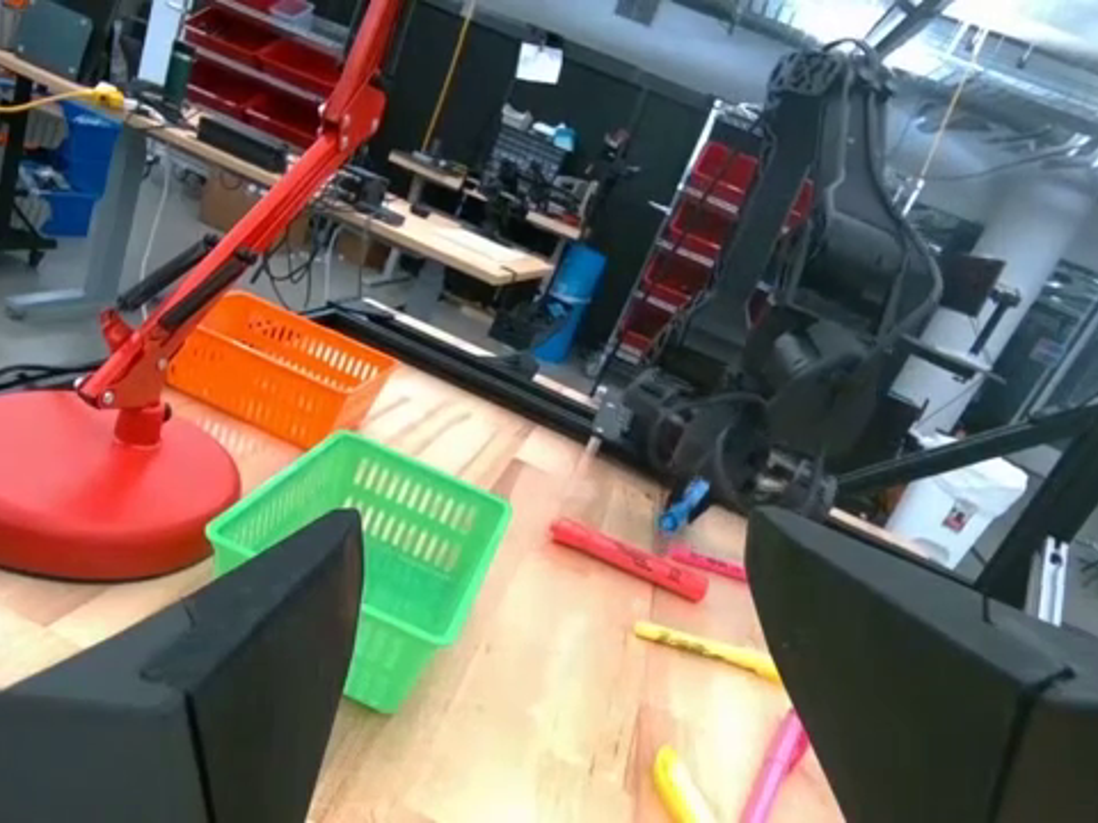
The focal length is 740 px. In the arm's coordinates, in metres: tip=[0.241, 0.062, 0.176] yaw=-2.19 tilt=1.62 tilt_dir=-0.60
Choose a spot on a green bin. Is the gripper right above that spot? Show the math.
Green bin: at (435, 522)
Where the gripper would land: below the picture
Gap right in the picture ≈ 0.008 m
Gap up in the picture ≈ 0.304 m
Picture right, in the arm's axes = (cos(yaw), sin(yaw)) = (cos(-2.19), sin(-2.19)) = (-0.580, -0.814)
Picture up, in the arm's axes = (-sin(yaw), cos(yaw)) = (0.814, -0.580)
Move = gap right × picture right + gap up × picture up = 0.008 × (-0.580, -0.814) + 0.304 × (0.814, -0.580) = (0.243, -0.183) m
Target = tip + move = (0.241, 0.062) + (0.243, -0.183) = (0.484, -0.121) m
Length of the move = √(0.243² + (-0.183)²) = 0.304 m
Lined up (within 0.02 m)? 0.304 ≥ 0.02, so no
